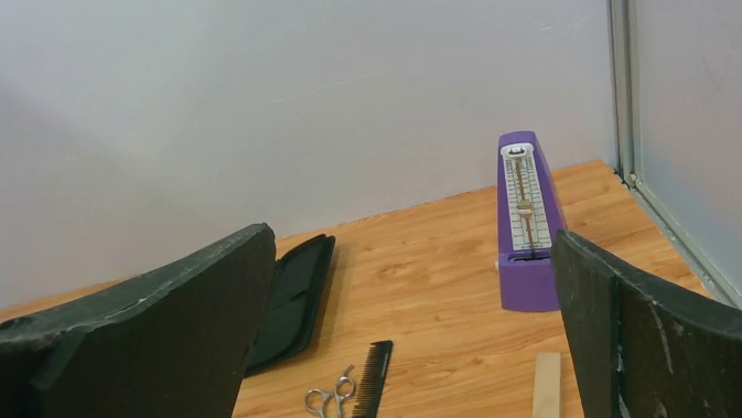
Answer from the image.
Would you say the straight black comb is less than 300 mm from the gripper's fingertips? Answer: no
